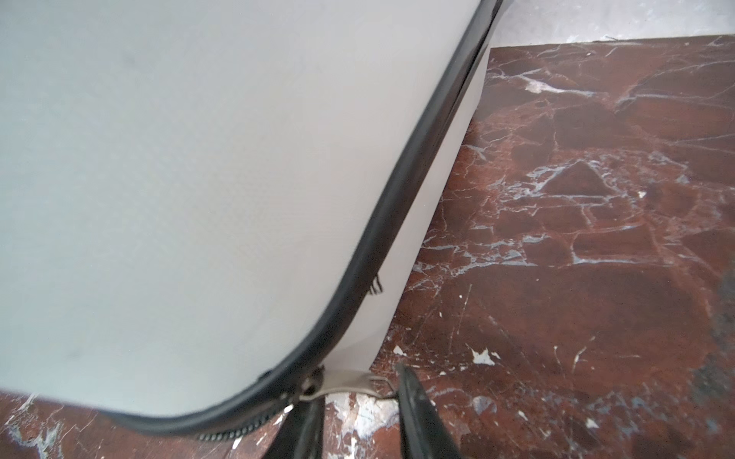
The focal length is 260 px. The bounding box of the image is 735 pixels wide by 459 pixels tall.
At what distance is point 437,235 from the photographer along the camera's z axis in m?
0.214

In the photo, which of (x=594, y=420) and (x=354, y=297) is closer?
(x=354, y=297)

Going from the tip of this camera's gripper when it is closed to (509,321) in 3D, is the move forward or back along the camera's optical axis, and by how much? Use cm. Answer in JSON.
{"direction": "forward", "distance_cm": 6.9}

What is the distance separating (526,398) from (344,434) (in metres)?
0.103

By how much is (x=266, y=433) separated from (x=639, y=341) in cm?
22.1

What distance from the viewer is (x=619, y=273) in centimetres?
16.3

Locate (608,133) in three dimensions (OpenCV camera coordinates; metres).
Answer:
(0.223, -0.082, 0.230)

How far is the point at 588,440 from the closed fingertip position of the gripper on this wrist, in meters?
0.124

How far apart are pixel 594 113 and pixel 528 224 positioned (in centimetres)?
14.9

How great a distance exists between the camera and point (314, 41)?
6.0 centimetres

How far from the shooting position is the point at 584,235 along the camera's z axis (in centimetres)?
18.3

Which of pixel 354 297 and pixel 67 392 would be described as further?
pixel 354 297

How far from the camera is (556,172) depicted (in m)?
0.220

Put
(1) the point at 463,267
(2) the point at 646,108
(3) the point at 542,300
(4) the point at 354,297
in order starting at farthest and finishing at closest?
(2) the point at 646,108
(1) the point at 463,267
(3) the point at 542,300
(4) the point at 354,297

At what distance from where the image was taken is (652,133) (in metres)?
0.218

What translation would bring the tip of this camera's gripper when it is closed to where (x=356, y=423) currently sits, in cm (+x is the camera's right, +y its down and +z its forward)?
(0.1, 5.5, 5.8)

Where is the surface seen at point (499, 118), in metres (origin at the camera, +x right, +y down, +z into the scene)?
(0.154, -0.114, 0.280)

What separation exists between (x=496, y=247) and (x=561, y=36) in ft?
1.187

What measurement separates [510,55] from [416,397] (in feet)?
1.410

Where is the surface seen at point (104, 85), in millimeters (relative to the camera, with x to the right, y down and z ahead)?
(-40, -22, 41)

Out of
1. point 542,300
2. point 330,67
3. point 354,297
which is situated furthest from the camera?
point 542,300

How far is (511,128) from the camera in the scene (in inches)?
10.52

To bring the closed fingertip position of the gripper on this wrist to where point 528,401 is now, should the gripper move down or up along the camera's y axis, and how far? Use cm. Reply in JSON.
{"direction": "down", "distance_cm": 3.5}

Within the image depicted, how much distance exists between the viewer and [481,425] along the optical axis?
5.41 inches

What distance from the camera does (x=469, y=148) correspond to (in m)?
0.266

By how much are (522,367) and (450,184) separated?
0.148 metres

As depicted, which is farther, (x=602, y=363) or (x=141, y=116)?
(x=602, y=363)
